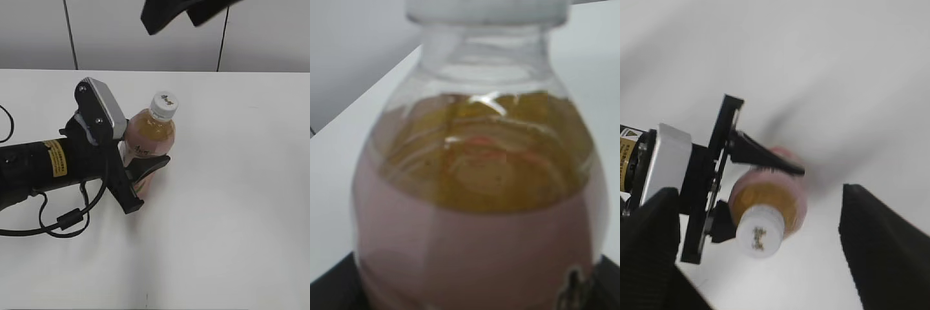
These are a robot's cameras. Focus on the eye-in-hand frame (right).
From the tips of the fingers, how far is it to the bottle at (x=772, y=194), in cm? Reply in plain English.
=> I estimate 14.0 cm.
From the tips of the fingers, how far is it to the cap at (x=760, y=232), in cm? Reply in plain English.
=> I estimate 9.9 cm.
